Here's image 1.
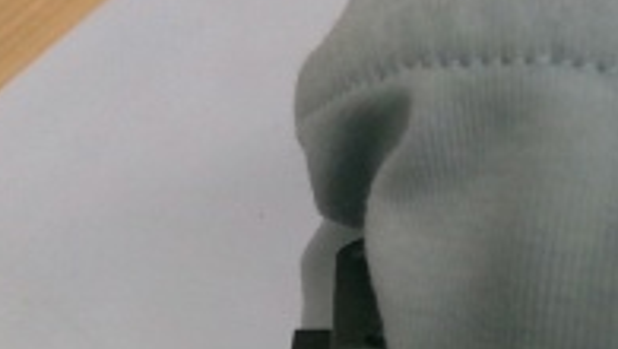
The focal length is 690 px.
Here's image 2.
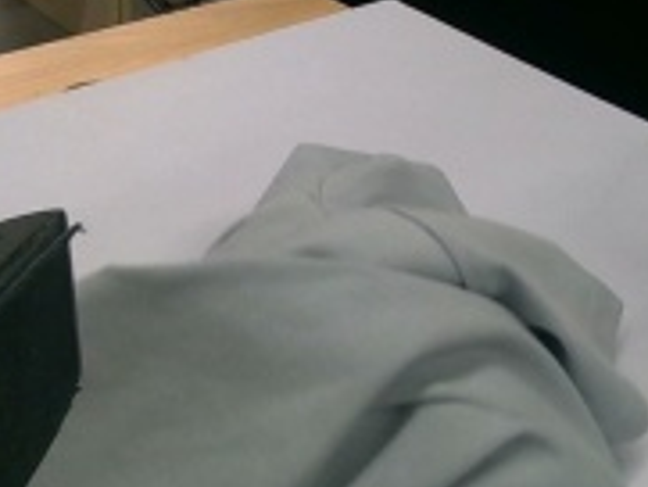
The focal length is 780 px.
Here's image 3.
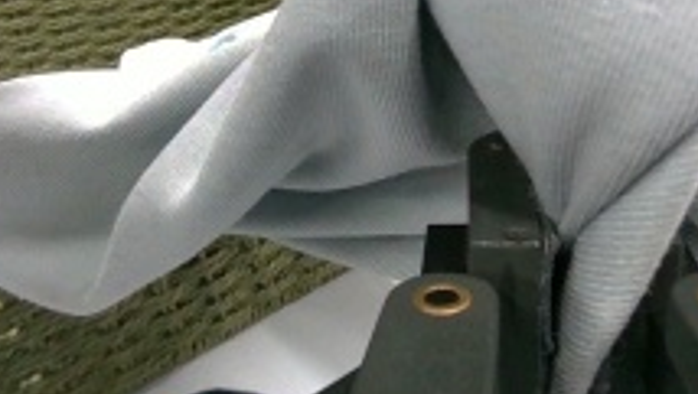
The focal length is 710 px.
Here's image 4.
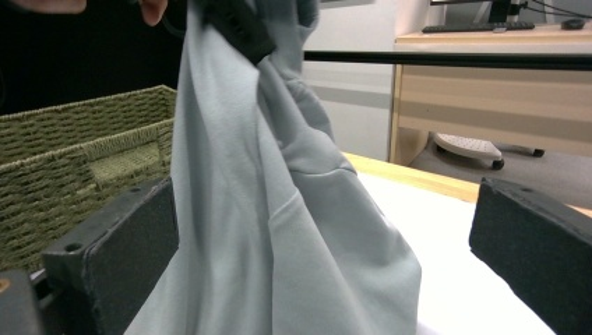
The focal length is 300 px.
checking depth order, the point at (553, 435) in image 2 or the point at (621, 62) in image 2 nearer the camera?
the point at (553, 435) in image 2
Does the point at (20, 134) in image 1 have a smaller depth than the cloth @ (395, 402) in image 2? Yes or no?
no
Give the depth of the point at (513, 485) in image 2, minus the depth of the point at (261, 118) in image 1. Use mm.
-157 mm
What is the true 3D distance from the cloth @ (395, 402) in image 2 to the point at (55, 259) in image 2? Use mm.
about 121 mm
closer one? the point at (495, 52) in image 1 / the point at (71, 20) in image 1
the point at (495, 52) in image 1
